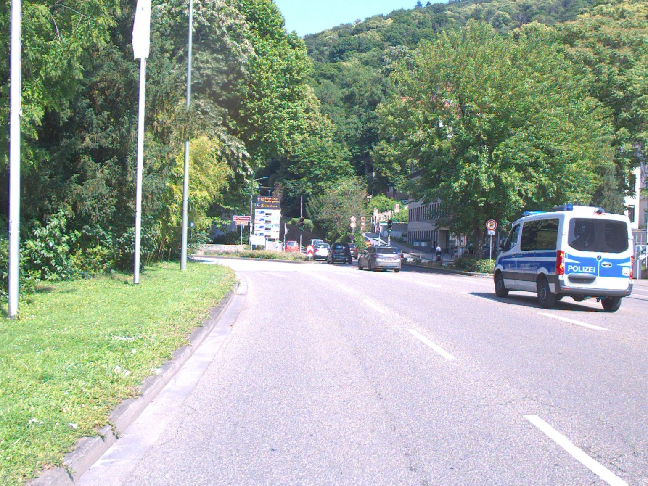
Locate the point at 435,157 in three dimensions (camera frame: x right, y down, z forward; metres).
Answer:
(7.21, -5.23, 43.63)

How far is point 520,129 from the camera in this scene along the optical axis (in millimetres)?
41848

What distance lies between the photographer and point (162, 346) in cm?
880

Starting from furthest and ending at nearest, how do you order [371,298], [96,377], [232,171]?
[232,171]
[371,298]
[96,377]

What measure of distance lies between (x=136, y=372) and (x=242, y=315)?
714 centimetres

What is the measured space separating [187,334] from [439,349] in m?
3.68

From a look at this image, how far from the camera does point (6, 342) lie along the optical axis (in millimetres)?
8424

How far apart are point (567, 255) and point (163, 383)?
38.7ft

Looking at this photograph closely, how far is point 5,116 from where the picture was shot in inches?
478

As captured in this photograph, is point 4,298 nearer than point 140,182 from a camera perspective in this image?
Yes

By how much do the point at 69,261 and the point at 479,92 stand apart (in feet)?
85.5

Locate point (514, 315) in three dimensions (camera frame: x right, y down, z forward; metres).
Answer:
(4.00, 1.46, 14.15)

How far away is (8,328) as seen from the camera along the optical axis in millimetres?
9594

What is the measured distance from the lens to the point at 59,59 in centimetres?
1202

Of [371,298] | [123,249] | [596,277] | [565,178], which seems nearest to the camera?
[596,277]

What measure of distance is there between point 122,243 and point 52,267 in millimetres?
3795

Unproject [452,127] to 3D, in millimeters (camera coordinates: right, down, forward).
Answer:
(7357, -6320, 38741)

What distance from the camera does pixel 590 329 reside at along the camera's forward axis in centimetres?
1190

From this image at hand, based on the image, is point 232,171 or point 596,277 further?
point 232,171

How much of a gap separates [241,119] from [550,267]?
5874 centimetres

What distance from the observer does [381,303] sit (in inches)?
662

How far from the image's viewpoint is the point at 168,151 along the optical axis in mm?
25603
